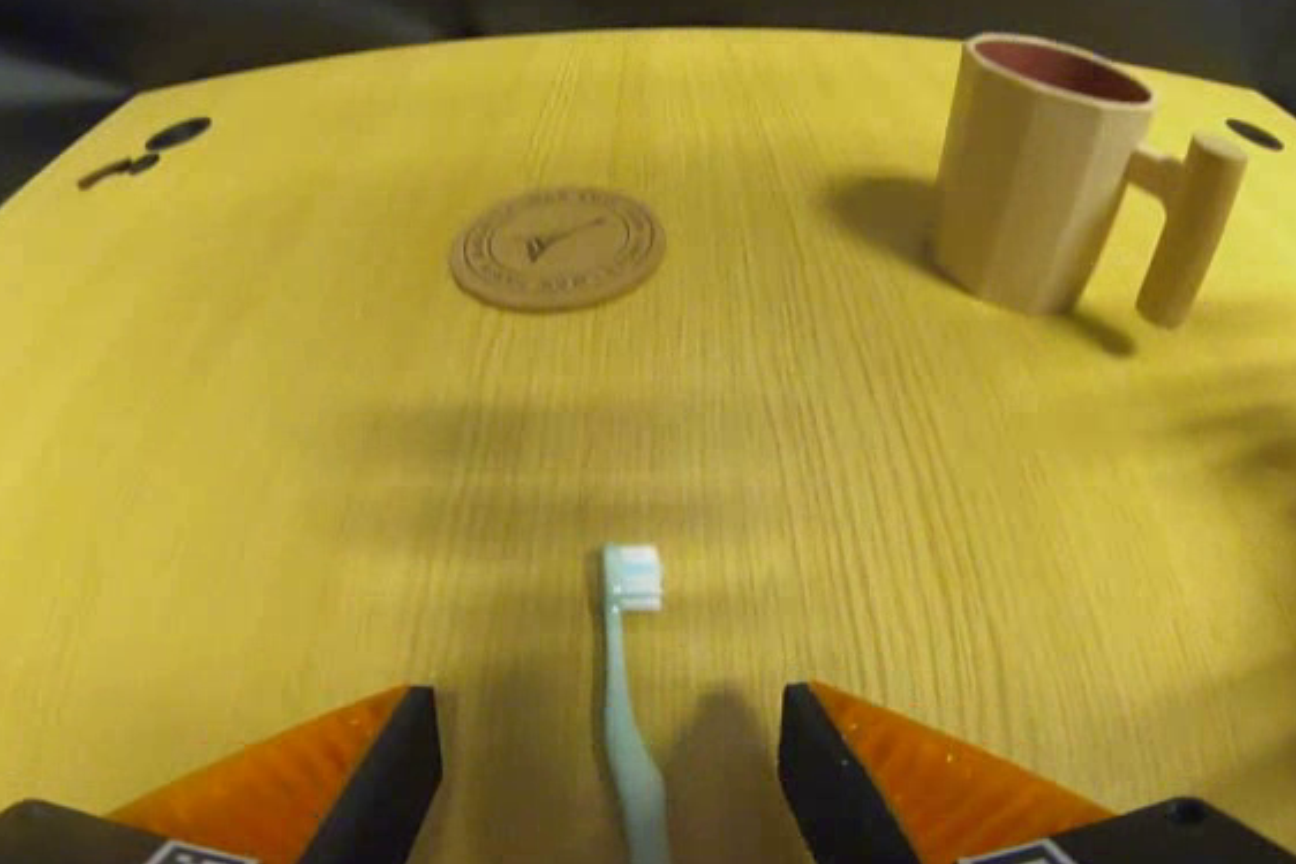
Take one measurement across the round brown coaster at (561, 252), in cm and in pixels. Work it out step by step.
True size ≈ 9.6 cm
Opposite edges: (450, 249), (665, 249)
Size in pixels = 665 - 450 = 215 px
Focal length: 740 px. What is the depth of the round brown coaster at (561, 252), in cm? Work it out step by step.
Depth = focal length × true size / size in pixels = 740 × 9.6 / 215 = 33.0 cm
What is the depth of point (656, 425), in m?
0.24
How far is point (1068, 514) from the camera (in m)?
0.20
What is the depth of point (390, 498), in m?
0.22
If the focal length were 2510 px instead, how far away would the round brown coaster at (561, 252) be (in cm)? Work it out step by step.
Depth = focal length × true size / size in pixels = 2510 × 9.6 / 215 = 112.1 cm
